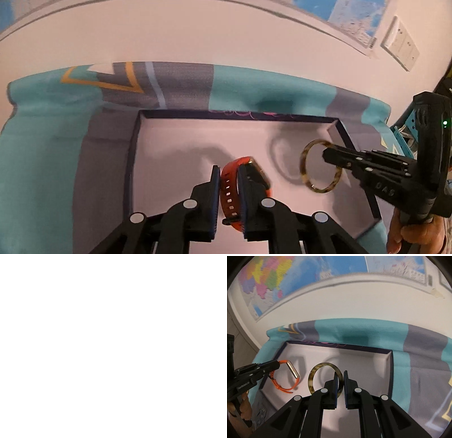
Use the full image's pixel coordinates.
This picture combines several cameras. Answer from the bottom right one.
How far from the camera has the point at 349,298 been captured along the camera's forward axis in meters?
0.168

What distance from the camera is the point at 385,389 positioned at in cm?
12.4

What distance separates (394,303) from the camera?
0.138 m

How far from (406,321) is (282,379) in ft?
1.155

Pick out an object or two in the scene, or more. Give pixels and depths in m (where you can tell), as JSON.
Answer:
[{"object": "orange watch", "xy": [283, 387]}, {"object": "cloth-covered table", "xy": [424, 354]}, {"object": "shallow dark blue tray", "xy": [392, 368], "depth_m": 0.122}, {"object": "tortoiseshell bangle", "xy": [310, 380]}]

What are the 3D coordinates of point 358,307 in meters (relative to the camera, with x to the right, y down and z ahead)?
(0.044, -0.107, 0.180)

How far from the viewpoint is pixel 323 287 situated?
0.529 feet

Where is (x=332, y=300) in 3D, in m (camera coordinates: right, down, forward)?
(-0.019, -0.131, 0.185)

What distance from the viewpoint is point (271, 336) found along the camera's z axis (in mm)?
394

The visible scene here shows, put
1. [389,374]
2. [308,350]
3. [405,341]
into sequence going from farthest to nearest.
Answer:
1. [308,350]
2. [405,341]
3. [389,374]

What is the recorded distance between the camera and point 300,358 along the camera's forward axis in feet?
0.717

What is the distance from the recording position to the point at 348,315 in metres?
0.205

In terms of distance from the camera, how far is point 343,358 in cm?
18.7

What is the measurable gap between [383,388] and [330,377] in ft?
0.340

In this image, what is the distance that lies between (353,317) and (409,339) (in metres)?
0.156

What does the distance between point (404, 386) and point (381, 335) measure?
130 millimetres

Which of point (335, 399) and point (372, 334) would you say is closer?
point (335, 399)

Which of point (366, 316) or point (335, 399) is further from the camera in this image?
point (366, 316)
